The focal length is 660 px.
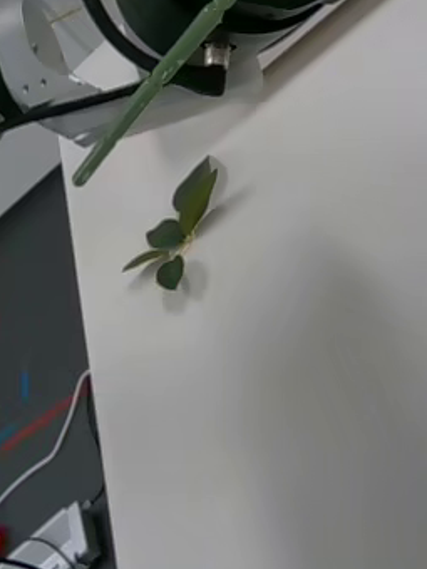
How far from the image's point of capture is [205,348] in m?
0.487

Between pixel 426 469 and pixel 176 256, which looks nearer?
pixel 426 469

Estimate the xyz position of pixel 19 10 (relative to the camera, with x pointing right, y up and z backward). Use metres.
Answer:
(-0.104, 0.147, -0.336)

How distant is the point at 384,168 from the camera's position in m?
0.470

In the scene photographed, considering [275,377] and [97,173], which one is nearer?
[275,377]

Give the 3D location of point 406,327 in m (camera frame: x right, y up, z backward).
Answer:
(0.111, -0.024, -0.392)

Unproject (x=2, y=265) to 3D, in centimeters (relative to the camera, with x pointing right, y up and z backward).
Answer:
(-83.5, 7.7, -255.7)

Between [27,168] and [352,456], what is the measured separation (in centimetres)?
251.2

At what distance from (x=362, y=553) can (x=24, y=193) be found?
2.616 m

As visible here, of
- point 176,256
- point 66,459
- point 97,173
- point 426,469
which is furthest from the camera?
point 66,459

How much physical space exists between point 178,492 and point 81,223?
0.363 meters

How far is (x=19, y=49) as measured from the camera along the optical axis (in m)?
0.337

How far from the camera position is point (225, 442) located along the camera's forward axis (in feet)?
1.414

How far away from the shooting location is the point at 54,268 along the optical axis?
2.281 metres

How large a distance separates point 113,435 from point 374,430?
0.211 m

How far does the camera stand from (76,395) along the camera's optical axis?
5.963 feet

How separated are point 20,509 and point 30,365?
1.581ft

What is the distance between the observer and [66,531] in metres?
1.477

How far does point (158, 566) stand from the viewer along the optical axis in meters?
0.414

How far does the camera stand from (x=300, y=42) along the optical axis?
0.622 metres

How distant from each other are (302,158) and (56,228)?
6.655ft

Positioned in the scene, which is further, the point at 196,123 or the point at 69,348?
the point at 69,348

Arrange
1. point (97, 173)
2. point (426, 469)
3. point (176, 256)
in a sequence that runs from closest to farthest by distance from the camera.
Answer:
point (426, 469) → point (176, 256) → point (97, 173)
